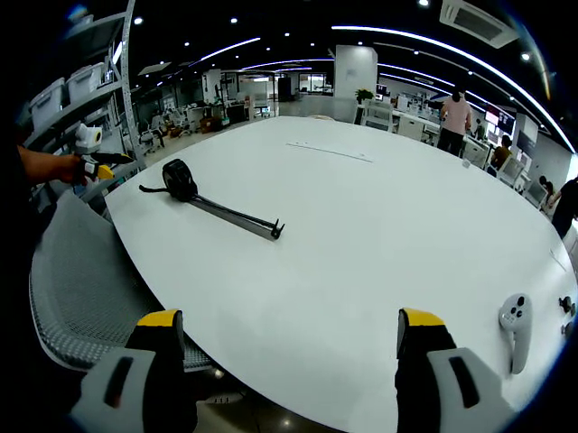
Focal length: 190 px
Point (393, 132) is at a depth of 2.438 m.
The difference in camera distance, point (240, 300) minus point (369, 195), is -0.169 m.
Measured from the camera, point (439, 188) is 0.414 m away.
